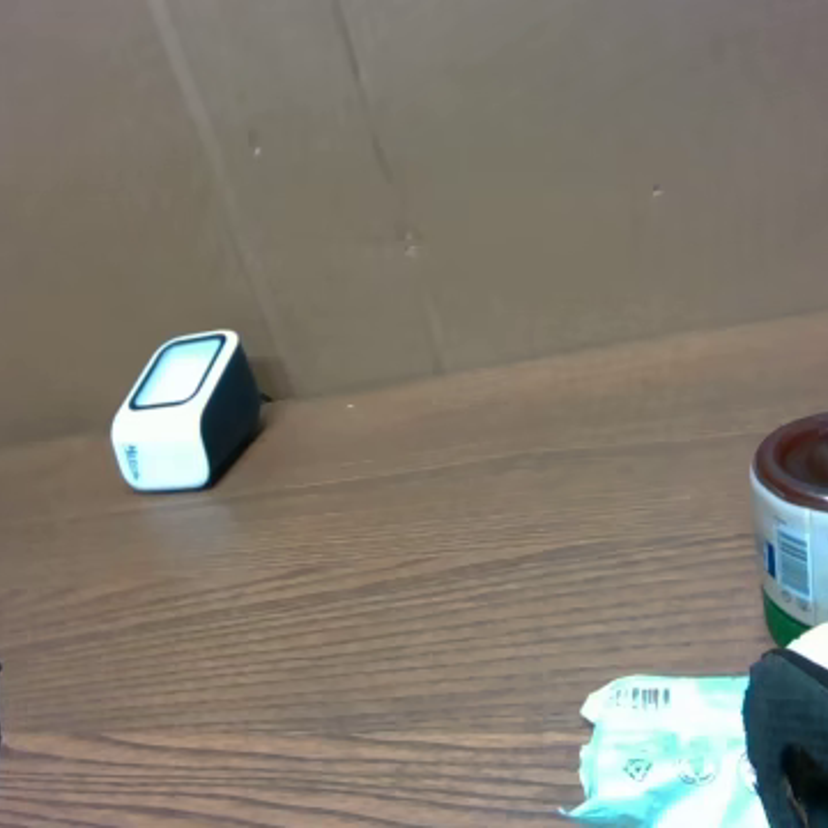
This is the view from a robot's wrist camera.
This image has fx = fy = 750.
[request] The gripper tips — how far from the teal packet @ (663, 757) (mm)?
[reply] 187 millimeters
